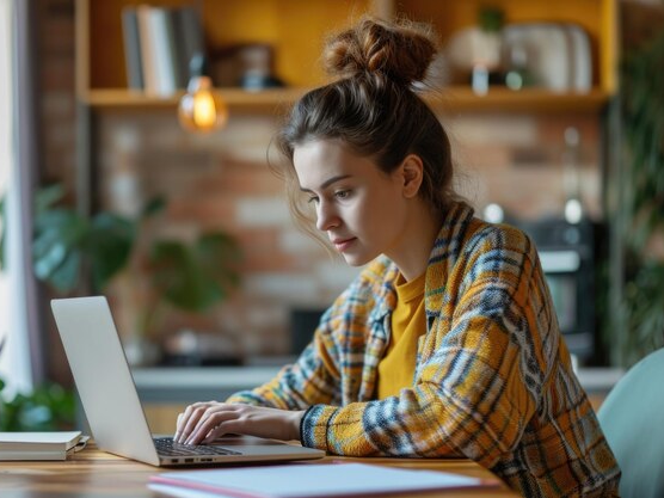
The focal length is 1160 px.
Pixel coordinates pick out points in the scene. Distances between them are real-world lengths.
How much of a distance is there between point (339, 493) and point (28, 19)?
315 centimetres

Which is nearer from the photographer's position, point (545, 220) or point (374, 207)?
point (374, 207)

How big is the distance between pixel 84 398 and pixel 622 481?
0.84 meters

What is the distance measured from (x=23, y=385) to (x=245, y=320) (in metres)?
0.82

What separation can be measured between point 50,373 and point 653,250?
7.27 ft

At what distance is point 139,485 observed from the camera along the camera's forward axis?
4.23ft

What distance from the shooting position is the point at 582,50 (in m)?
4.12

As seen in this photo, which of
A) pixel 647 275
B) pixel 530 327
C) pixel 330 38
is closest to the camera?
pixel 530 327

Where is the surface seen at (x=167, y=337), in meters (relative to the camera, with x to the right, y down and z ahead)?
(-0.60, 0.32, 4.25)

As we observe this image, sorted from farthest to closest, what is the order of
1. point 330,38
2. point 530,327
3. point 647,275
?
point 647,275 > point 330,38 > point 530,327

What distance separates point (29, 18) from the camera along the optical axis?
3955 millimetres

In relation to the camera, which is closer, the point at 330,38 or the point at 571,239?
the point at 330,38

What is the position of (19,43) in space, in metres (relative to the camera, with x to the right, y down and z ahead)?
(-1.05, -0.69, 3.88)

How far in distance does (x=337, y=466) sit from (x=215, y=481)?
182mm

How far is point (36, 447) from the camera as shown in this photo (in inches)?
61.8

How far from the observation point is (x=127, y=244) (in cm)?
392

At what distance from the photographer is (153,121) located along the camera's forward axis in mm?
4301

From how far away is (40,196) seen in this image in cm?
398

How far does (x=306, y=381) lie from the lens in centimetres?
201

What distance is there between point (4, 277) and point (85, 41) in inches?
34.3

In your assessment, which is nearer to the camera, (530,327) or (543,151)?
(530,327)

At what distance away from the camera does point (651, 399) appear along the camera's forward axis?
1.78 m

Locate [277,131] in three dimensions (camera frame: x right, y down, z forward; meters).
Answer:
(-0.09, -0.20, 1.93)
